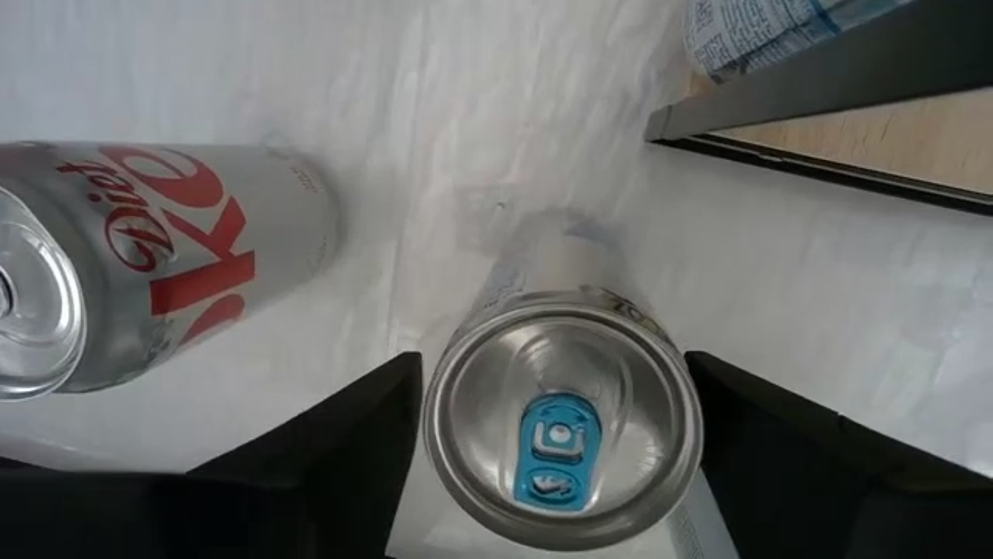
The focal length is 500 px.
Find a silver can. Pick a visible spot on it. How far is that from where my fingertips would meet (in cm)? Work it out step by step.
Where the fingertips would meet: at (547, 372), depth ≈ 11.0 cm
Silver can: at (160, 235), depth ≈ 12.4 cm
Forward = object depth - fingertip depth = 12.4 - 11.0 = 1.4 cm
Right of the fingertips ≈ -9.5 cm
Down from the fingertips ≈ -3.1 cm
Straight-line distance = √(forward² + right² + down²) = √(1.4² + (-9.5)² + (-3.1)²) = 10.1 cm
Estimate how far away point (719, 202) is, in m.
0.214
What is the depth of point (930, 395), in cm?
22.8
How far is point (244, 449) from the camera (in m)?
0.064
